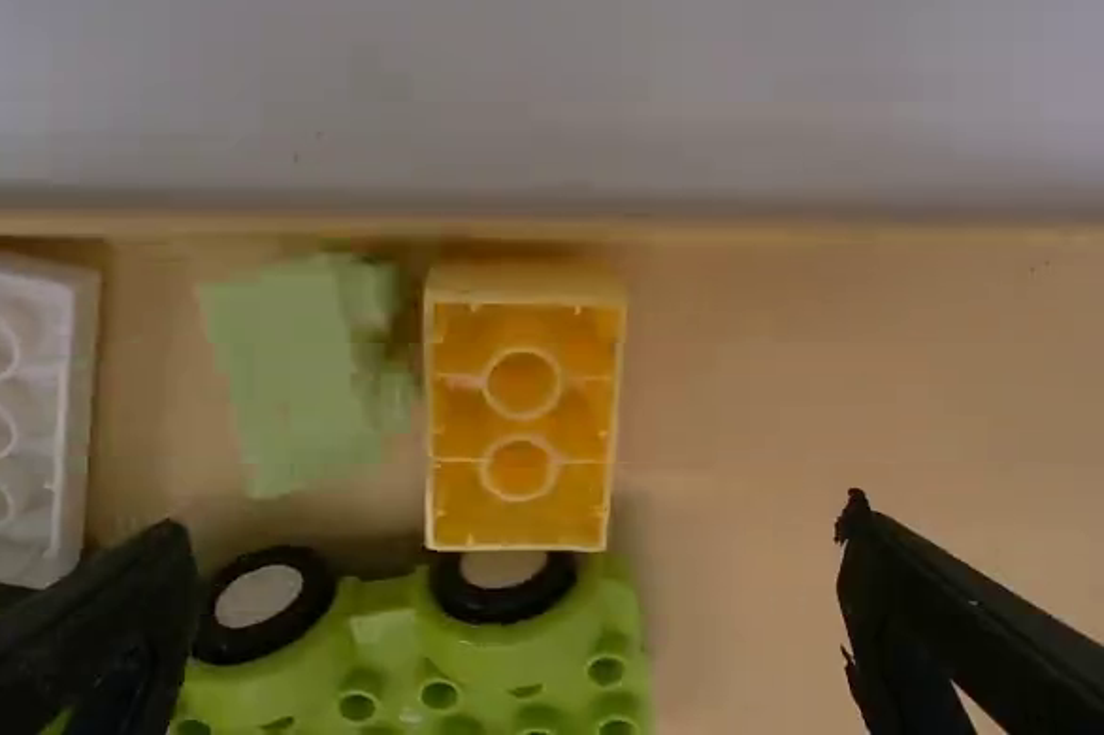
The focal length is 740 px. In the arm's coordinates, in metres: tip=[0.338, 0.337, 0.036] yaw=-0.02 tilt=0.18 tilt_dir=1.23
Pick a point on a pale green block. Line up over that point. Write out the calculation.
Pale green block: pixel (296, 368)
Where the gripper would land: (509, 437)
Gap right in the image ~ -0.037 m
Gap up in the image ~ 0.010 m
Image right, in the arm's axes = (cos(yaw), sin(yaw)) = (cos(-0.02), sin(-0.02)) = (1.000, -0.020)
Image up, in the arm's axes = (-sin(yaw), cos(yaw)) = (0.020, 1.000)
Move = gap right * image right + gap up * image up = -0.037 * (1.000, -0.020) + 0.010 * (0.020, 1.000) = (-0.037, 0.011) m
New position = tip + move = (0.338, 0.337) + (-0.037, 0.011) = (0.301, 0.348) m
Length of the move = sqrt((-0.037)**2 + 0.011**2) = 0.039 m
Lined up before moving (within 0.02 m)? 0.039 >= 0.02, so no
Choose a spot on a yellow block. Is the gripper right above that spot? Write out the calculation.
Yellow block: pixel (520, 406)
Where the gripper would land: (509, 437)
Gap right in the image ~ 0.002 m
Gap up in the image ~ 0.005 m
Image right, in the arm's axes = (cos(yaw), sin(yaw)) = (cos(-0.02), sin(-0.02)) = (1.000, -0.020)
Image up, in the arm's axes = (-sin(yaw), cos(yaw)) = (0.020, 1.000)
Move = gap right * image right + gap up * image up = 0.002 * (1.000, -0.020) + 0.005 * (0.020, 1.000) = (0.002, 0.005) m
New position = tip + move = (0.338, 0.337) + (0.002, 0.005) = (0.340, 0.342) m
Length of the move = sqrt(0.002**2 + 0.005**2) = 0.005 m
Lined up (within 0.02 m)? 0.005 < 0.02, so yes
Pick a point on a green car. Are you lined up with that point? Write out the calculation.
Green car: pixel (447, 668)
Where the gripper would land: (509, 437)
Gap right in the image ~ -0.012 m
Gap up in the image ~ -0.048 m
Image right, in the arm's axes = (cos(yaw), sin(yaw)) = (cos(-0.02), sin(-0.02)) = (1.000, -0.020)
Image up, in the arm's axes = (-sin(yaw), cos(yaw)) = (0.020, 1.000)
Move = gap right * image right + gap up * image up = -0.012 * (1.000, -0.020) + (-0.048) * (0.020, 1.000) = (-0.013, -0.048) m
New position = tip + move = (0.338, 0.337) + (-0.013, -0.048) = (0.325, 0.289) m
Length of the move = sqrt((-0.013)**2 + (-0.048)**2) = 0.050 m
Lined up (within 0.02 m)? 0.050 >= 0.02, so no
